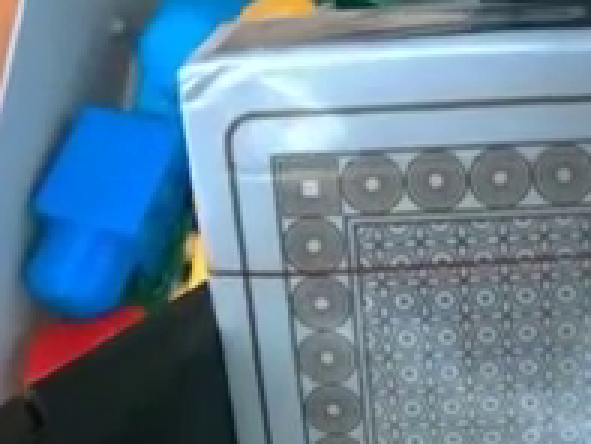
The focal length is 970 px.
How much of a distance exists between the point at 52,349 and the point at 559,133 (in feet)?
0.749

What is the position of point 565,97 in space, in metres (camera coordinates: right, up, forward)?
(0.023, 0.010, 0.079)

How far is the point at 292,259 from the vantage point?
0.088 m

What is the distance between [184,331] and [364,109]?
0.090 feet

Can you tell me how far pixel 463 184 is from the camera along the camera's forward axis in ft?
0.272

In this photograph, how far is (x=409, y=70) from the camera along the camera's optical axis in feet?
0.263

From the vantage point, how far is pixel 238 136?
0.277 ft

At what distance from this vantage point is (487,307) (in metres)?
0.087

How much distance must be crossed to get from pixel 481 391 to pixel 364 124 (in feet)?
0.092

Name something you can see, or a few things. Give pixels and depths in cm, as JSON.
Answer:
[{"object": "white card pack", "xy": [517, 370], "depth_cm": 9.0}, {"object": "grey brick tray", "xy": [67, 7], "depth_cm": 30.1}]

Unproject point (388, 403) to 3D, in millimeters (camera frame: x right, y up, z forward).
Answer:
(9, -17, 93)

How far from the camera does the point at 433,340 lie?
90 mm

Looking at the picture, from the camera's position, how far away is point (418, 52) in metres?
0.080

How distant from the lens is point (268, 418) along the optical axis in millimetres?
95
